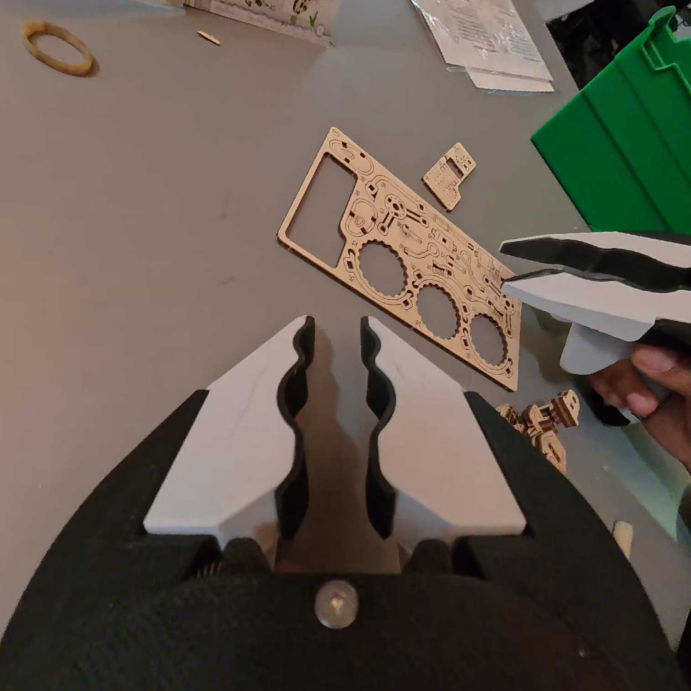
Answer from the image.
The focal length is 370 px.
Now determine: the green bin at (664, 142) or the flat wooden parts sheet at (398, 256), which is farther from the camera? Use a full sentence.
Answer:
Of the two, the green bin at (664, 142) and the flat wooden parts sheet at (398, 256), the farther is the green bin.
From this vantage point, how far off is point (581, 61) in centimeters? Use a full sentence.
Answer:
Point (581, 61) lies at roughly 287.0 cm from the camera.
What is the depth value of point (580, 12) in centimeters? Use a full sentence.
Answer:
From the viewpoint of this photo, point (580, 12) is 255.1 cm away.
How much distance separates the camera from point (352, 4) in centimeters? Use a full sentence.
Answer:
From the look of it, point (352, 4) is 26.2 cm from the camera.
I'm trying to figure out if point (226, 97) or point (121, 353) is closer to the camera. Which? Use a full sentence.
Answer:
In this photo, of point (226, 97) and point (121, 353), the one closer to the camera is point (121, 353).
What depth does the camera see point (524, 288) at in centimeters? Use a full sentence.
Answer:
The camera is separated from point (524, 288) by 18.5 cm.
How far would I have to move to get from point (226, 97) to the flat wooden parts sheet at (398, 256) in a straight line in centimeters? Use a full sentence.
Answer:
As the crow flies, point (226, 97) to the flat wooden parts sheet at (398, 256) is 11.4 cm.
